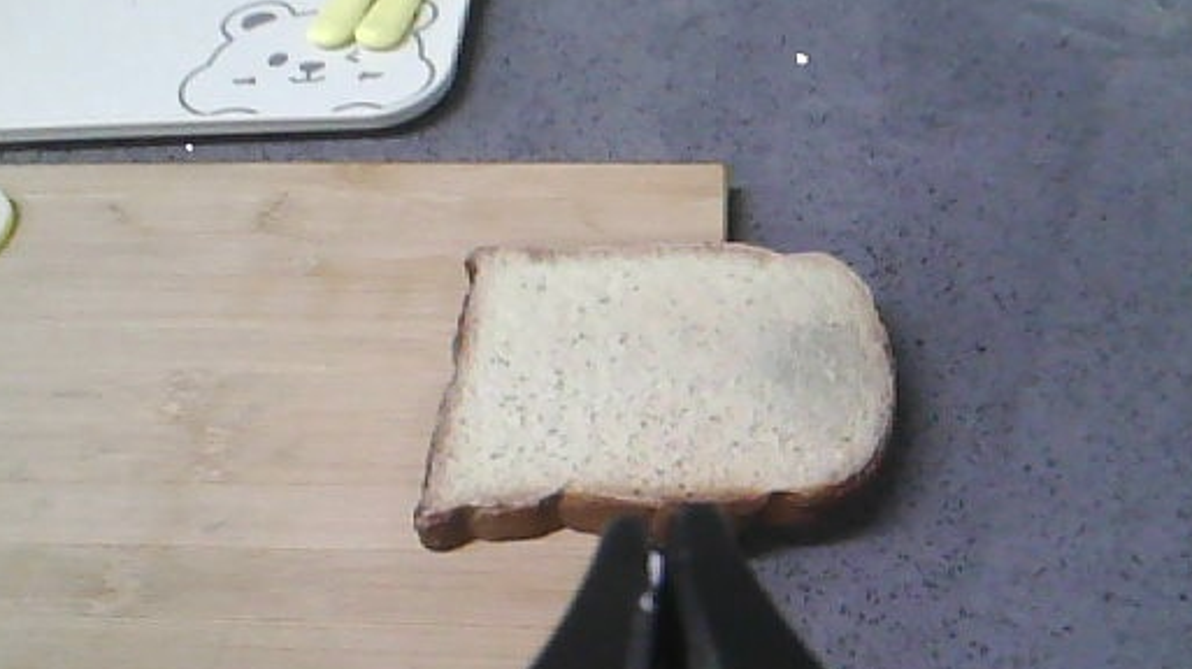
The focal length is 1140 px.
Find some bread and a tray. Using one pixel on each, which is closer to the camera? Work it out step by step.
Bread: at (651, 377), depth ≈ 35.0 cm
Tray: at (140, 10), depth ≈ 56.2 cm
Depths: 35.0 < 56.2
Answer: bread
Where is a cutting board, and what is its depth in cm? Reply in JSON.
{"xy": [182, 591], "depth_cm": 32.6}
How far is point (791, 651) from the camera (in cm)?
8.5
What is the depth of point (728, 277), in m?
0.376
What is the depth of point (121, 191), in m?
0.446
